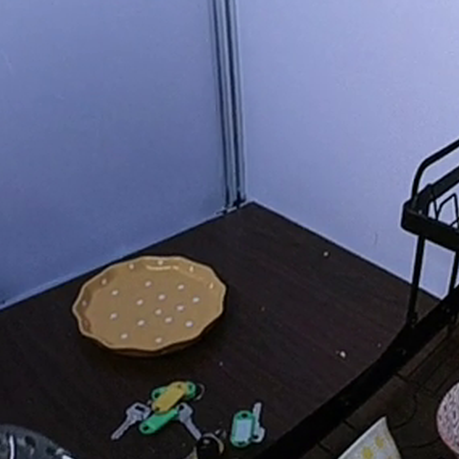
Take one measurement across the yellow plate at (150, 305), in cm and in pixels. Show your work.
Actual span ~ 19.6 cm
Opposite edges: (73, 306), (224, 306)
Span in pixels = 224 - 73 = 151 px
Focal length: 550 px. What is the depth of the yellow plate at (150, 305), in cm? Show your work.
Depth = focal length * actual span / span in pixels = 550 * 19.6 / 151 = 71.4 cm
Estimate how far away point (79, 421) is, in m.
0.552
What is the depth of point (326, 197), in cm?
81.5
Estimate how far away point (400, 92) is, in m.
0.636
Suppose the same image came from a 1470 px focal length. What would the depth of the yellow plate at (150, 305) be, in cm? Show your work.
Depth = focal length * actual span / span in pixels = 1470 * 19.6 / 151 = 190.8 cm
